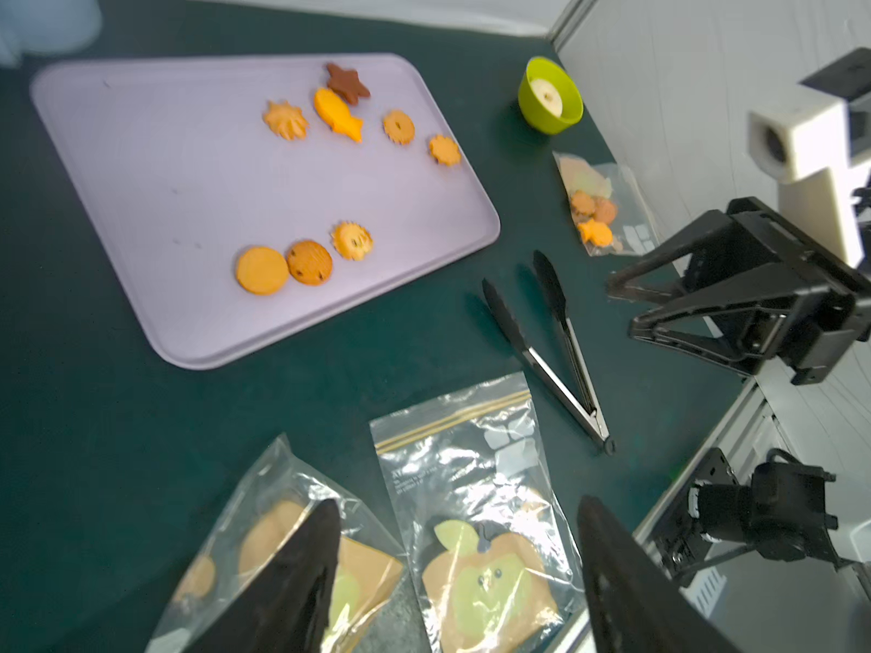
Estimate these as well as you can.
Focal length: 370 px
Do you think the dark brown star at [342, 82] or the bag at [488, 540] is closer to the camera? The bag is in front.
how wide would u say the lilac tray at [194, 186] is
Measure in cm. Around 27.5 centimeters, I'd say.
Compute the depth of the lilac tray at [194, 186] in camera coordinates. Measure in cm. 32.7 centimeters.
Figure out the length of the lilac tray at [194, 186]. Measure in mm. My estimate is 393 millimeters.
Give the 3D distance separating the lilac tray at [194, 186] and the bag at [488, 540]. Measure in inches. My estimate is 16.1 inches.
